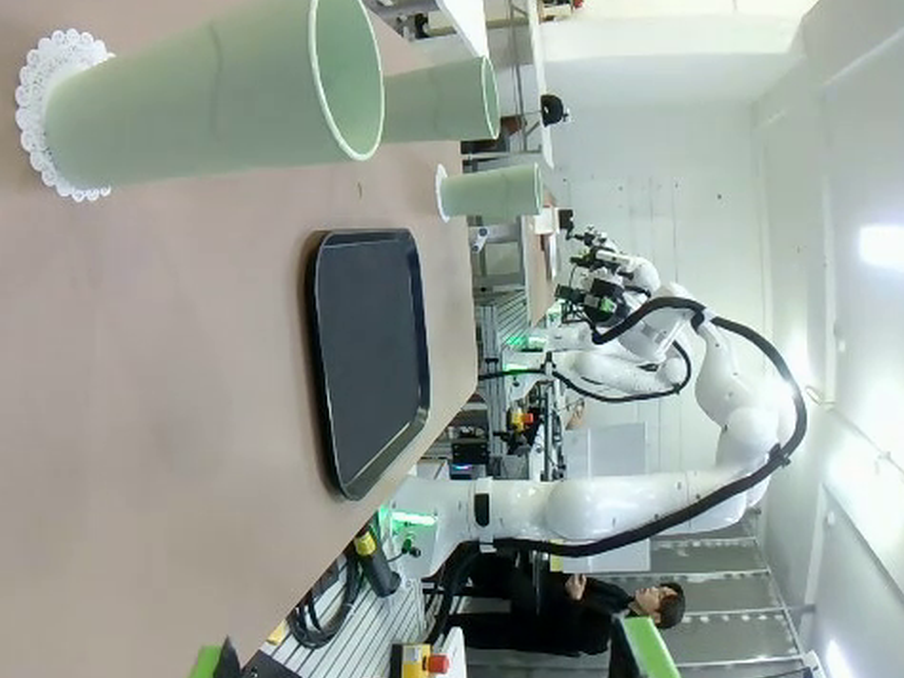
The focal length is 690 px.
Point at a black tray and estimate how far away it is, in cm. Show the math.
Location: (362, 275)
Edge pixels: (358, 231), (381, 475)
Apparent span = sqrt((381 - 358)^2 + (475 - 231)^2) = 245 px
True span ≈ 26.5 cm
Distance = focal length * true span / apparent span = 690 * 26.5 / 245 = 74.6 cm
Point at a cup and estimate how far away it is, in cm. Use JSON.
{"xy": [275, 84], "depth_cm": 25.1}
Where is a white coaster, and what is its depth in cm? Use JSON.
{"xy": [71, 52], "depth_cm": 29.2}
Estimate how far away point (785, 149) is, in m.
3.933
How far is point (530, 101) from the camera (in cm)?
340.9
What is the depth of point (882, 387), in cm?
302.9
